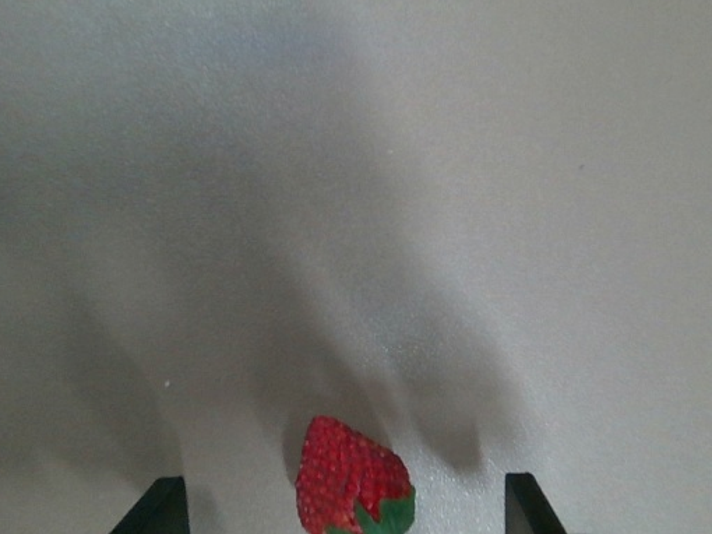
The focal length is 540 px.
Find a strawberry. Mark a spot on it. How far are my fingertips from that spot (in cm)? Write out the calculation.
Where the fingertips would meet: pixel (347, 488), depth ≈ 16.4 cm
Strawberry: pixel (353, 484), depth ≈ 13.6 cm
Forward = object depth - fingertip depth = 13.6 - 16.4 = -2.8 cm
Right of the fingertips ≈ 0.3 cm
Down from the fingertips ≈ -1.1 cm
Straight-line distance = √(forward² + right² + down²) = √((-2.8)² + 0.3² + (-1.1)²) = 3.0 cm
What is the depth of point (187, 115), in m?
0.151
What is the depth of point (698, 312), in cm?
17.4
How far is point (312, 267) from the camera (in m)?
0.158
